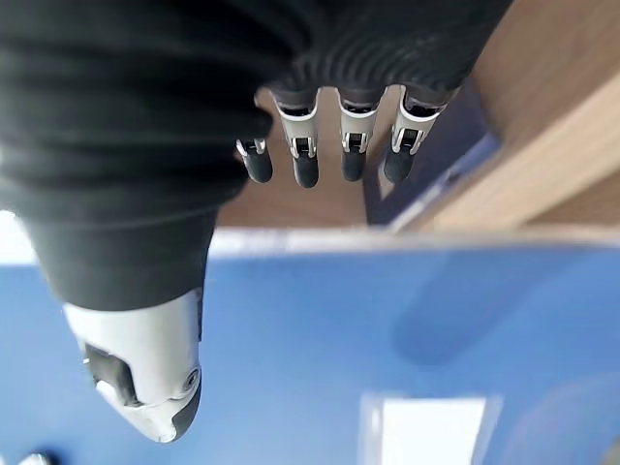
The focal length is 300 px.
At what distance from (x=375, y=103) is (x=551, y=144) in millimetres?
365

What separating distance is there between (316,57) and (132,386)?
9.5 cm

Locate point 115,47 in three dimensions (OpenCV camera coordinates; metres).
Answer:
(-0.024, -0.027, 0.042)

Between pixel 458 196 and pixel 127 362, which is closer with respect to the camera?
pixel 127 362

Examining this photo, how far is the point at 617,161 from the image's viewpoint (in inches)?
12.06

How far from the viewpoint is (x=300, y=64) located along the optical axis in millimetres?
69

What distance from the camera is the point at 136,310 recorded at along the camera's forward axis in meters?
0.069

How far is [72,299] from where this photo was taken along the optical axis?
6.6cm

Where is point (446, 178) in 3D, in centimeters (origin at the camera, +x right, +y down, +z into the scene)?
(22.4, -10.2, 45.6)

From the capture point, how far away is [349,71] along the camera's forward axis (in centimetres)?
7.3

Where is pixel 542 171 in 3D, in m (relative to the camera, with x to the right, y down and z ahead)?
(0.297, -0.091, 0.370)

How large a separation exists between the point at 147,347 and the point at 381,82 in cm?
8.8

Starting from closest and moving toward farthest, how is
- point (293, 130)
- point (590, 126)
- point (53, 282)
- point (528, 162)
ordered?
point (53, 282) → point (293, 130) → point (590, 126) → point (528, 162)

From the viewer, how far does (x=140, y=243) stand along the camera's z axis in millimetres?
59

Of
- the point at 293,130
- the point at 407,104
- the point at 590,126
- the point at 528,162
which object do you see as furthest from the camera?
the point at 528,162

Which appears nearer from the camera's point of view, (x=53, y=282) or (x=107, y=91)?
(x=107, y=91)

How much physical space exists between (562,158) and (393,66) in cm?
40.7

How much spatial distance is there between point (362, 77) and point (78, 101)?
0.196ft

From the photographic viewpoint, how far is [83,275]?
0.061m

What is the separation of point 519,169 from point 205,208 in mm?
460

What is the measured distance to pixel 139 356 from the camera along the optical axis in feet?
0.256

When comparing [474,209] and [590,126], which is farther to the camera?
[474,209]

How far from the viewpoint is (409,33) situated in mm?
64
